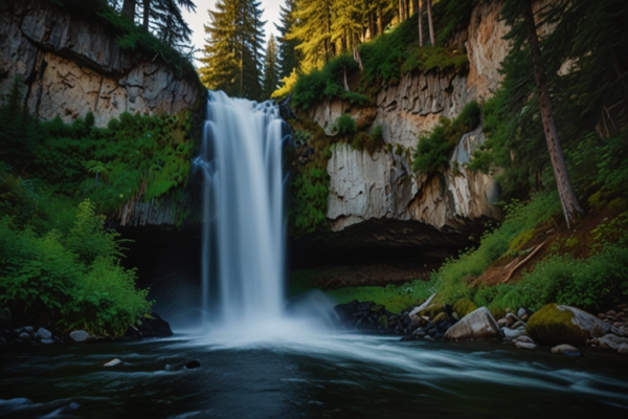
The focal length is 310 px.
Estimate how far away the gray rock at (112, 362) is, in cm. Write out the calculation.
Edge pixels: (103, 366), (120, 359)
True size ≈ 29.5 cm
Size in the image = √((120 - 103)² + (366 - 359)²) = 18 px
Distance = focal length × true size / size in the image = 310 × 29.5 / 18 = 508.1 cm
